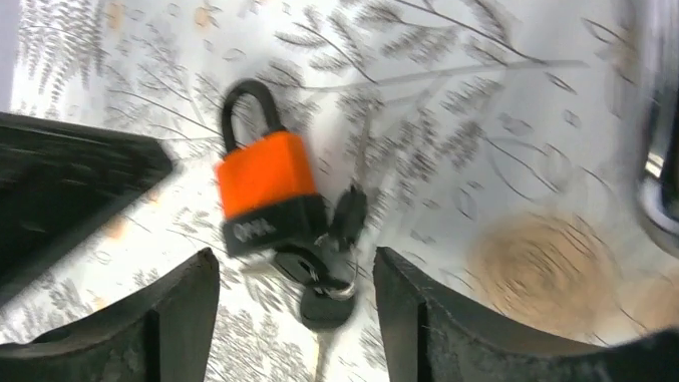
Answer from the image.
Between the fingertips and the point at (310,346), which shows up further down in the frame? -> the point at (310,346)
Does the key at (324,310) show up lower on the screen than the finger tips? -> yes
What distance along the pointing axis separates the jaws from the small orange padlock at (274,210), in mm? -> 21 mm
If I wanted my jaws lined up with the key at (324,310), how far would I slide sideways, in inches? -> 0.4 in right
